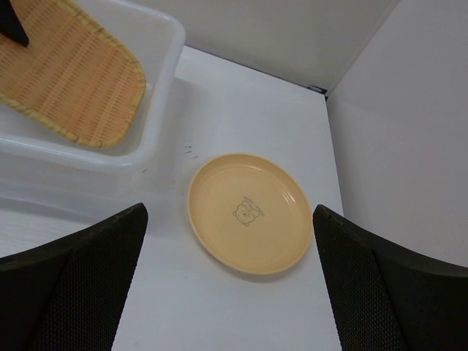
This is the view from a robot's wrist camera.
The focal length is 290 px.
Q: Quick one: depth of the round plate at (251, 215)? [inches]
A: Around 17.5 inches.
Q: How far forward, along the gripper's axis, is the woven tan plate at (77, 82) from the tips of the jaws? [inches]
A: It's 10.4 inches.
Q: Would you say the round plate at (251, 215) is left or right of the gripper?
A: Confirmed: right.
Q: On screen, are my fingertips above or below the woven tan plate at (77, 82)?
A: In the camera image, the fingertips are below the woven tan plate at (77, 82).
